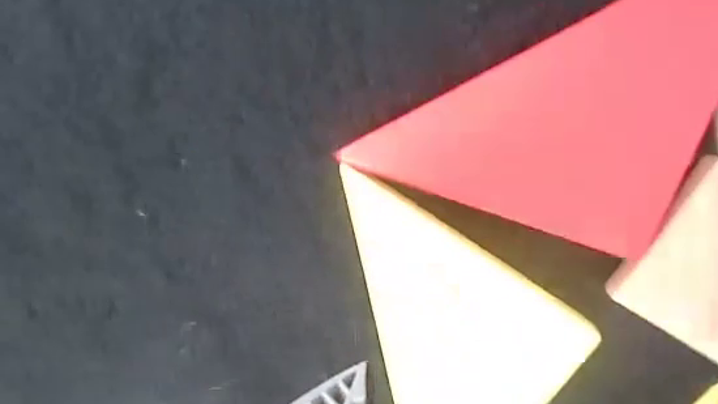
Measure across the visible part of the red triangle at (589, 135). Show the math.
Real size ~ 4.7 cm
Edge pixels: (540, 43), (648, 245)
Size in pixels = sqrt((648 - 540)**2 + (245 - 43)**2) = 229 px
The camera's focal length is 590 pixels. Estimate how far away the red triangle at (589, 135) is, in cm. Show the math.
Depth = focal length * real size / size in pixels = 590 * 4.7 / 229 = 12.1 cm
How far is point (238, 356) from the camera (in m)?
0.14
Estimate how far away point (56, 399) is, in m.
0.15
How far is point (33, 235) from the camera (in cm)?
13.6
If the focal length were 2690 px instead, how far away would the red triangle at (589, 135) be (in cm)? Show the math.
Depth = focal length * real size / size in pixels = 2690 * 4.7 / 229 = 55.2 cm
